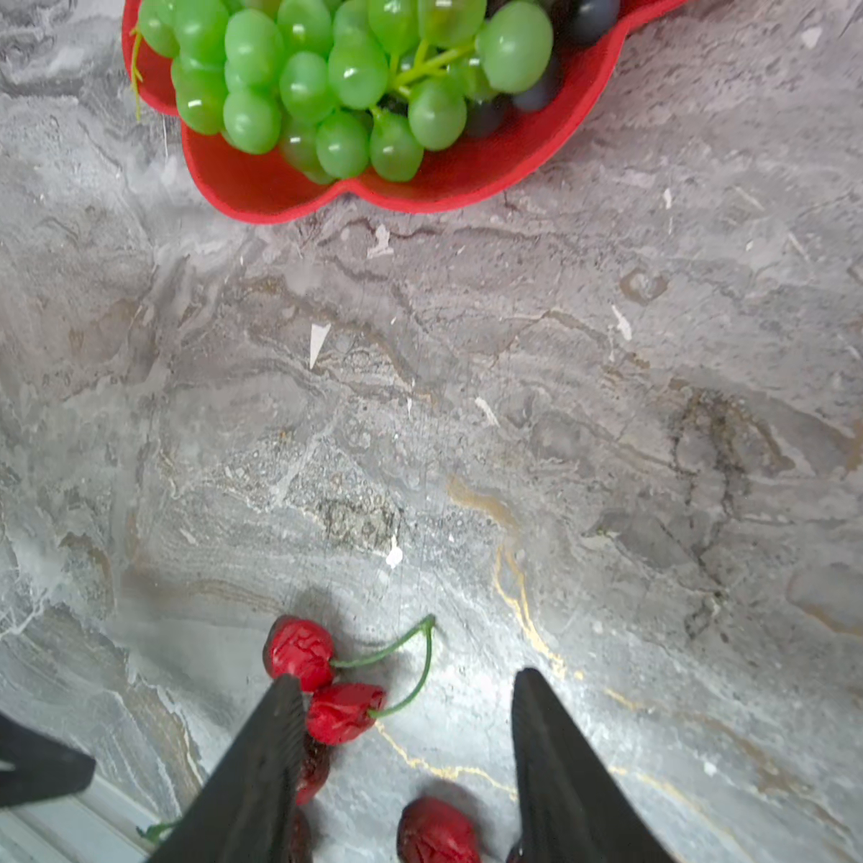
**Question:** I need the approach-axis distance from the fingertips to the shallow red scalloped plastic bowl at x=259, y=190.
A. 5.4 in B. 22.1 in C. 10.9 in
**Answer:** A

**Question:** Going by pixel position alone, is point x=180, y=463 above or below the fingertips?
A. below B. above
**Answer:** B

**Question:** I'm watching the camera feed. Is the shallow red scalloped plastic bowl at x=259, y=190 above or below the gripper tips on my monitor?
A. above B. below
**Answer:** A

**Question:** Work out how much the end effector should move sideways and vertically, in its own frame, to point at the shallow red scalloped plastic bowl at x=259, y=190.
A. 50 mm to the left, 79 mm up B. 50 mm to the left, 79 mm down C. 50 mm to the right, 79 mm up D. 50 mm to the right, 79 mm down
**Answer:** A

